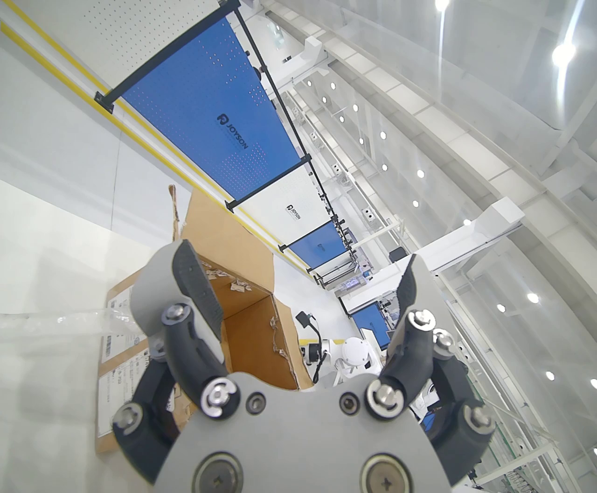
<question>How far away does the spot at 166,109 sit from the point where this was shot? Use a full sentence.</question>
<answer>From the viewpoint of this photo, the spot at 166,109 is 5.5 feet away.</answer>
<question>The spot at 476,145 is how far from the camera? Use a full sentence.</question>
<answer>As far as I can tell, the spot at 476,145 is 21.5 feet from the camera.</answer>
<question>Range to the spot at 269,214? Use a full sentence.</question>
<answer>Measured from the camera, the spot at 269,214 is 10.2 feet away.</answer>
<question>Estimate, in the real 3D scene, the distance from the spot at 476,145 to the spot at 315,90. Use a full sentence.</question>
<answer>Going straight from the spot at 476,145 to the spot at 315,90 covers 23.9 feet.</answer>
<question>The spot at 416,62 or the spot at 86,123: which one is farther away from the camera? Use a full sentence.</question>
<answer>Comparing the spot at 416,62 with the spot at 86,123, the object at greater depth is the spot at 416,62.</answer>
